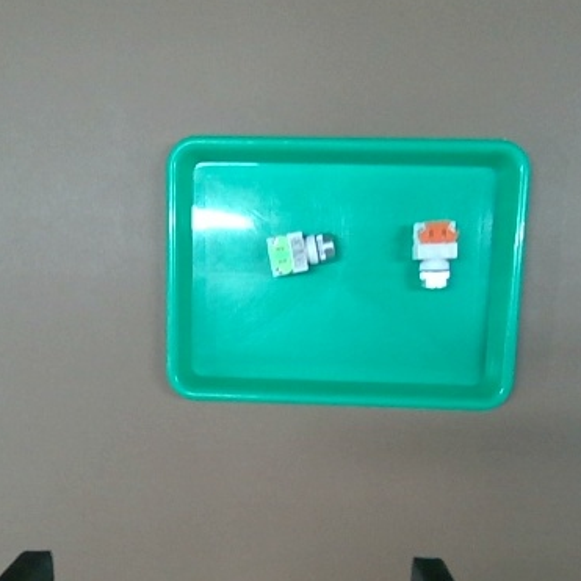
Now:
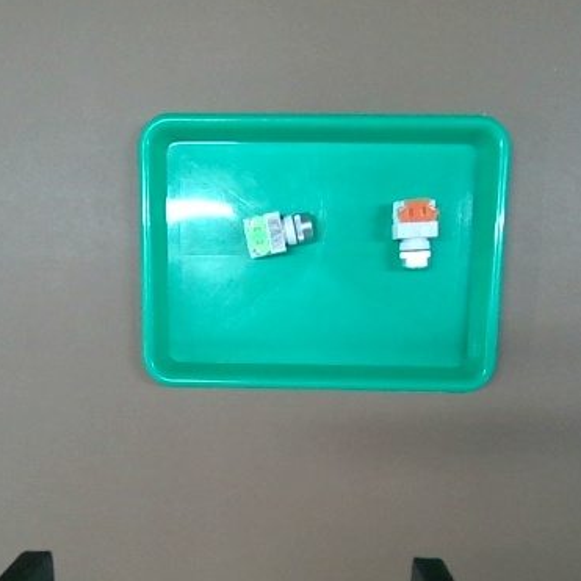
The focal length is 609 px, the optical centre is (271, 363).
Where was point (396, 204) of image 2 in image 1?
[417, 225]
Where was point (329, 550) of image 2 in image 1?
[345, 562]
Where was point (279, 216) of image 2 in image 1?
[302, 236]
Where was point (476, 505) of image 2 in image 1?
[491, 520]
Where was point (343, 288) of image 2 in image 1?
[363, 307]
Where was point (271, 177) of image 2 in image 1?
[294, 198]
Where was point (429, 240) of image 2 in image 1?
[449, 261]
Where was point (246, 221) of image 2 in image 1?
[270, 240]
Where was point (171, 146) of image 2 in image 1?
[197, 167]
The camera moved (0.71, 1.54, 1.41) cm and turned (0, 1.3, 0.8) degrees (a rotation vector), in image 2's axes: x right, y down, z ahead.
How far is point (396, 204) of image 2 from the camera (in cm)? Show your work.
In image 1: (417, 225)
Lens distortion: small
Without the rotation = (417, 225) rotated by (0, -1.3, -0.8) degrees = (401, 224)
Disparity in y = 224 - 204 = 20 px
Pixels from centre = 224 - 363 = -139 px
Depth = (focal length * move down - pixels from centre * move ahead) / disparity = (609 * 1.54 - (-139) * 1.41) / 20 = (937.86 - (-195.99)) / 20 = 1133.85 / 20 = 56.7 cm
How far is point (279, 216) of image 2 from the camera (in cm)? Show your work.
In image 1: (302, 236)
Lens distortion: small
Without the rotation = (302, 236) rotated by (0, -1.3, -0.8) degrees = (286, 236)
Disparity in y = 236 - 216 = 20 px
Pixels from centre = 236 - 363 = -127 px
Depth = (focal length * move down - pixels from centre * move ahead) / disparity = (609 * 1.54 - (-127) * 1.41) / 20 = (937.86 - (-179.07)) / 20 = 1116.93 / 20 = 55.8 cm
